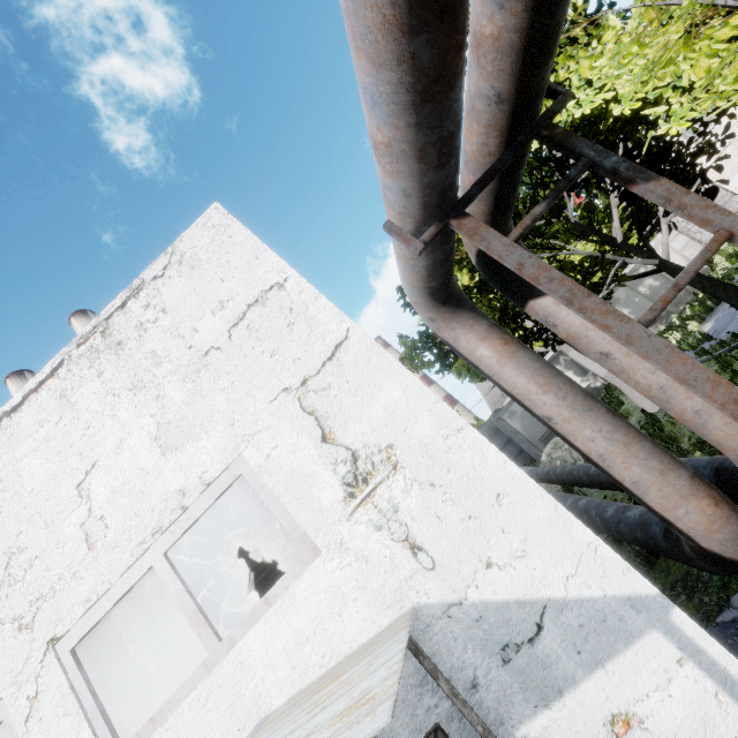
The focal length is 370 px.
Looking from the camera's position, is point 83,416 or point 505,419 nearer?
point 83,416

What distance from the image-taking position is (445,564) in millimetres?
3285

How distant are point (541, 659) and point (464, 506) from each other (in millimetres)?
1263

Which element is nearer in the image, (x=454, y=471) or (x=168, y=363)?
(x=454, y=471)

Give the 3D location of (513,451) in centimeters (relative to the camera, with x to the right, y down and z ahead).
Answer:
(931, 530, 2373)

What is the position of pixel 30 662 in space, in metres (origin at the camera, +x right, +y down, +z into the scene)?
(-3.44, 2.99, 3.76)

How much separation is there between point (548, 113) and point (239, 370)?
3745 millimetres

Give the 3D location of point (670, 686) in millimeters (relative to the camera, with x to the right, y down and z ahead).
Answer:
(2278, 2400, 2787)

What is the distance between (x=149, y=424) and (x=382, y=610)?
10.4 feet

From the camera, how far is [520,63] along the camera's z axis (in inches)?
92.6

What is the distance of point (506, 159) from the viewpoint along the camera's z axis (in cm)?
284

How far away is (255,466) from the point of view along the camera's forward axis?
12.7 ft

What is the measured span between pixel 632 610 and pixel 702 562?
149 centimetres

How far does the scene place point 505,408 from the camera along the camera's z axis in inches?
821

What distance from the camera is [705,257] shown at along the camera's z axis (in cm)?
237

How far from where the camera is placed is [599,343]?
4.04 meters

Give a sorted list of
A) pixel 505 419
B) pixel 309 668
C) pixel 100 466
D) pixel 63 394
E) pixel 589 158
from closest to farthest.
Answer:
pixel 589 158 < pixel 309 668 < pixel 100 466 < pixel 63 394 < pixel 505 419

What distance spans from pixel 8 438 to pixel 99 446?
1350 mm

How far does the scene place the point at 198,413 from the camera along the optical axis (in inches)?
163

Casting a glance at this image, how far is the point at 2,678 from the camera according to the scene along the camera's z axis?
377 centimetres

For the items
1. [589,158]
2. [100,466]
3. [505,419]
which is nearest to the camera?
[589,158]

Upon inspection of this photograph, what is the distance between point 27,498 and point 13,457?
0.59 meters

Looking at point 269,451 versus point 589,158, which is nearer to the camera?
point 589,158
